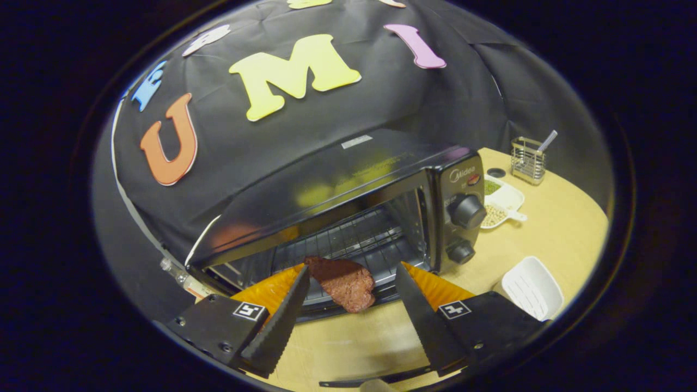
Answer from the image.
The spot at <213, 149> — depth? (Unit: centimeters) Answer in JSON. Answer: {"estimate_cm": 37.2}
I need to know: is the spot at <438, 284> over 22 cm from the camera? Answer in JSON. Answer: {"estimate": false}
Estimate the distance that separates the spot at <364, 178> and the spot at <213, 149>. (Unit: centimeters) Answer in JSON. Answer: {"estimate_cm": 50.5}
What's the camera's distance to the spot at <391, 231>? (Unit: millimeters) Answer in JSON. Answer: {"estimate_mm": 276}
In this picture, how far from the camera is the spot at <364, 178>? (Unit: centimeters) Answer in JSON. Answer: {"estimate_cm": 13.6}
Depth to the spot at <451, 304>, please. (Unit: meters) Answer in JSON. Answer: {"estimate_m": 0.064}
